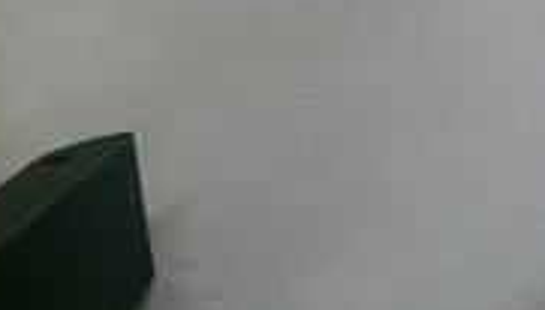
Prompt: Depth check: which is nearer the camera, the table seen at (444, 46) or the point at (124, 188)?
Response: point at (124, 188)

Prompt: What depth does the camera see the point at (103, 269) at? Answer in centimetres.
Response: 8.4

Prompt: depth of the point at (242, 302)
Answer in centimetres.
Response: 10.0

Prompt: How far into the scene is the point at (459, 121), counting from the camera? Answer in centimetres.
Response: 10.7

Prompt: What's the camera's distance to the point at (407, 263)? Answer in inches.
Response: 3.9

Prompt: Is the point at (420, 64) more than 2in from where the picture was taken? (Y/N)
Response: Y

